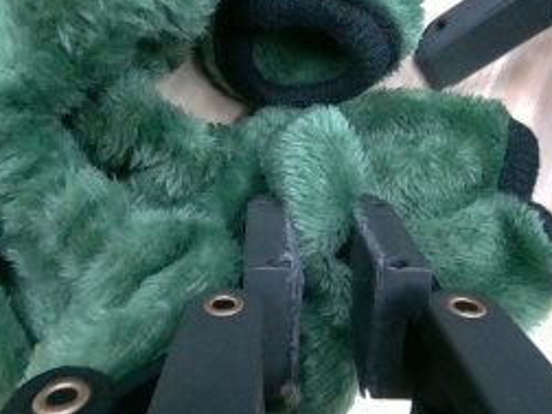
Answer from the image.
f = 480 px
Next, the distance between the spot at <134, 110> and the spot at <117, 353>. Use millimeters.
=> Around 53 mm, point to point.
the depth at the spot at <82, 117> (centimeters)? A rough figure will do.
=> I'd estimate 10 cm.
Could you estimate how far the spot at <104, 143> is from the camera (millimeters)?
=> 99 mm, roughly.
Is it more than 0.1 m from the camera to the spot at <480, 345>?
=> No
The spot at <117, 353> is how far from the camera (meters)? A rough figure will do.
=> Roughly 0.07 m from the viewpoint.
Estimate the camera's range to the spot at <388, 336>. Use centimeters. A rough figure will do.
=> About 7 cm.
